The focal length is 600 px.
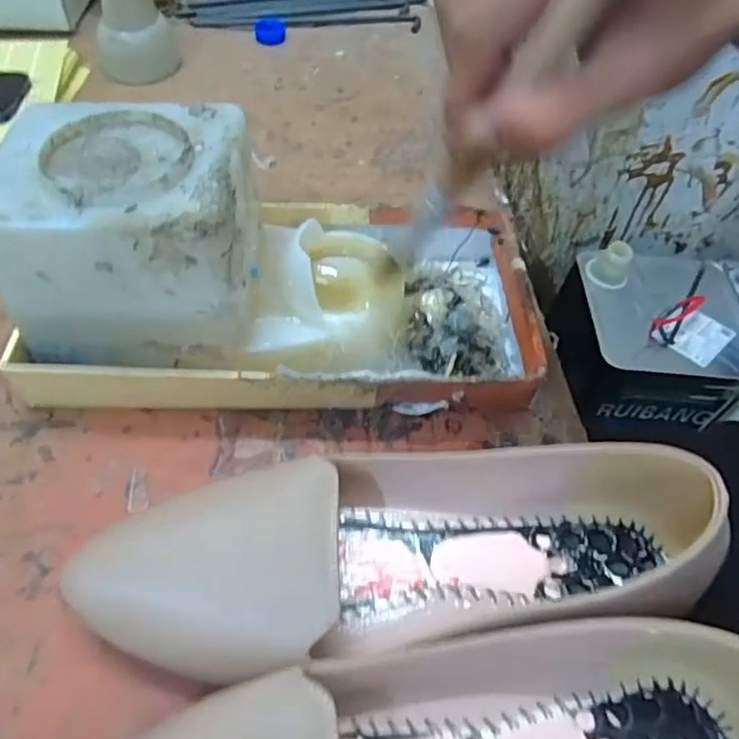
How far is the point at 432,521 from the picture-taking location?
0.286 m

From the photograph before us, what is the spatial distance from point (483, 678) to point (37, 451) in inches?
9.49

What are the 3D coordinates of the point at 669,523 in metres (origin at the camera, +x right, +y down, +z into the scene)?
(0.133, 0.069, 0.275)

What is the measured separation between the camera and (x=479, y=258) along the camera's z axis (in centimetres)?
40.2

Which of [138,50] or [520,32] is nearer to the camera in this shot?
[520,32]

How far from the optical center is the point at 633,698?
0.245 m

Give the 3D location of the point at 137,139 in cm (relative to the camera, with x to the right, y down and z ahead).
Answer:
(-11.2, -11.1, 28.0)

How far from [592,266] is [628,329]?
0.112 m

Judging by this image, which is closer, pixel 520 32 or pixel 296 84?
pixel 520 32

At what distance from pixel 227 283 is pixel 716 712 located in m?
0.264

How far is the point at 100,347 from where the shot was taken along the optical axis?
299 mm

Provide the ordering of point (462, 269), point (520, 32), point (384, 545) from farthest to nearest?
point (462, 269), point (384, 545), point (520, 32)

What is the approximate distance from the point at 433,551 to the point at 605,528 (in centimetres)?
8.3

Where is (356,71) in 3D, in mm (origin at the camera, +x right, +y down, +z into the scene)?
(-13, -273, 540)

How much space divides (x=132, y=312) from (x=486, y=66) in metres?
0.187

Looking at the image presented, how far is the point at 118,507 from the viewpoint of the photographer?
11.45 inches

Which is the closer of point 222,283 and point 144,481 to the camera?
point 222,283

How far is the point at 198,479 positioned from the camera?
0.304 m

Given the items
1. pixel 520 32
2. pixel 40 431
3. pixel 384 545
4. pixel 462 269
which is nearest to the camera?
pixel 520 32

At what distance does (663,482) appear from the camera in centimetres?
26.3

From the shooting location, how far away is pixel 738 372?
0.855 metres

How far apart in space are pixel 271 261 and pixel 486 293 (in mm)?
140

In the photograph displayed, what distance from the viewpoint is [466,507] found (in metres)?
0.290
